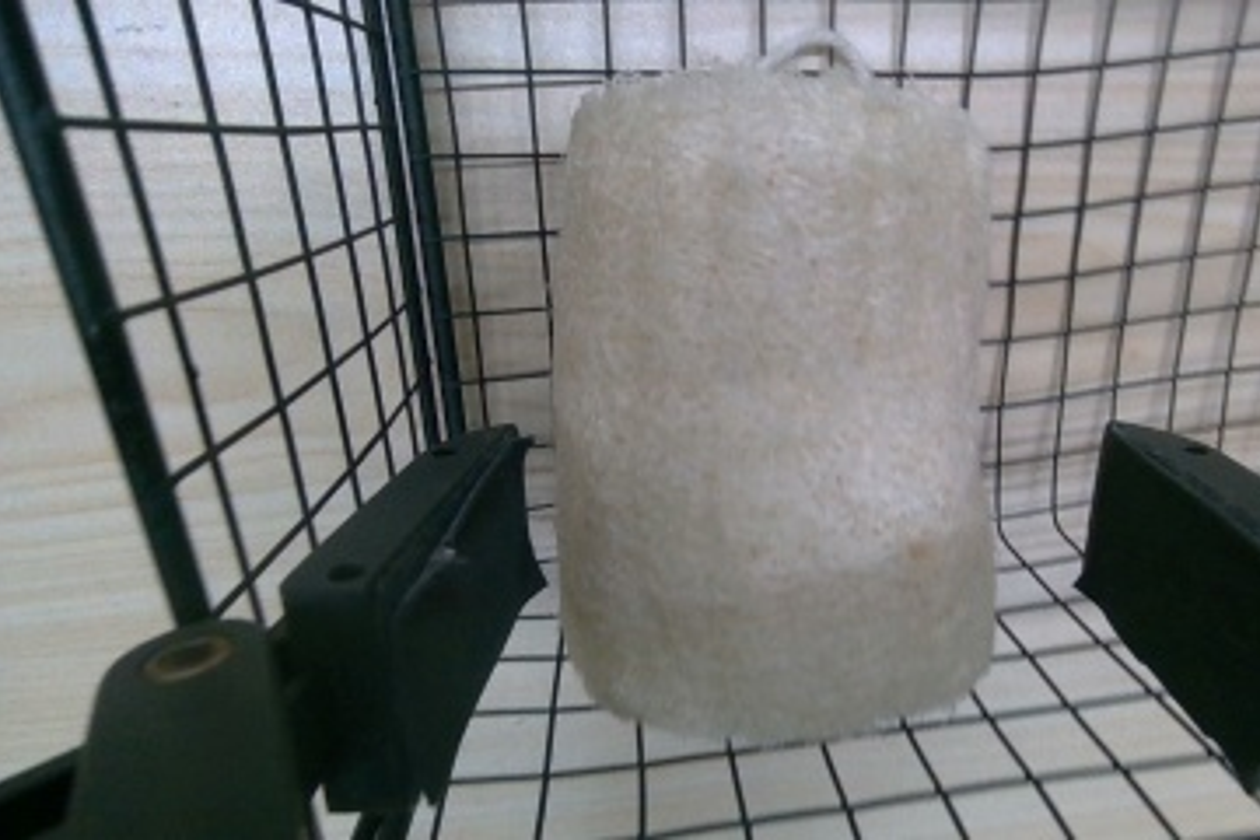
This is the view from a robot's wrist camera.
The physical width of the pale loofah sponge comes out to 2.0 inches.
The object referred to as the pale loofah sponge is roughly 3.0 inches long.
